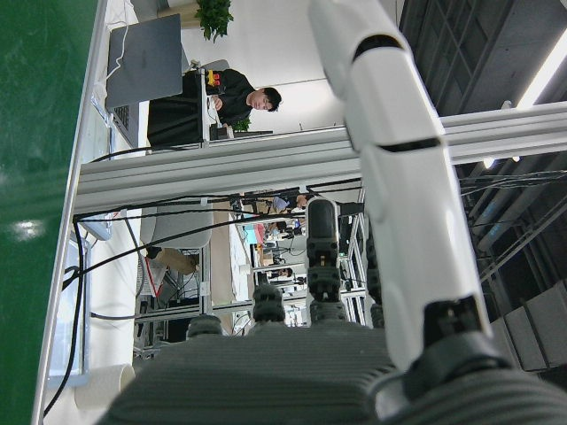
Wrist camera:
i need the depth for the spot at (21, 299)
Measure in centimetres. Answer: Roughly 27.7 cm
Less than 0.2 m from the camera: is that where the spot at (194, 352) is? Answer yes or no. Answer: Yes
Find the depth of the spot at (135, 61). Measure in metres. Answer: Roughly 1.207 m
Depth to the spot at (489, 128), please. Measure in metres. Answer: Roughly 0.520 m
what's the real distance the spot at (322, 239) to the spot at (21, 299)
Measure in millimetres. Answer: Roughly 212 mm
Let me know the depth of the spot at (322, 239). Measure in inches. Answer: Roughly 8.4 in
